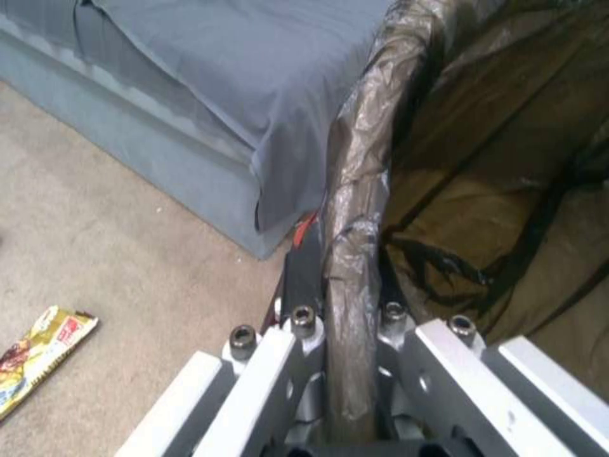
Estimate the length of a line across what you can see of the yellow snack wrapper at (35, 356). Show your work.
Physical size ≈ 7.3 cm
Endpoints: (19, 340), (51, 372)
Size in pixels = √((51 - 19)² + (372 - 340)²) = 45 px
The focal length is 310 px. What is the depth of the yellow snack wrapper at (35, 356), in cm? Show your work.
Distance = focal length × physical size / size in pixels = 310 × 7.3 / 45 = 50.3 cm
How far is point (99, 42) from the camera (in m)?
0.609
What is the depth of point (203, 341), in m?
0.560
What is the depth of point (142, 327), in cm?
55.4
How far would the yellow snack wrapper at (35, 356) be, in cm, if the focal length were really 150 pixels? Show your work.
Distance = focal length × physical size / size in pixels = 150 × 7.3 / 45 = 24.3 cm
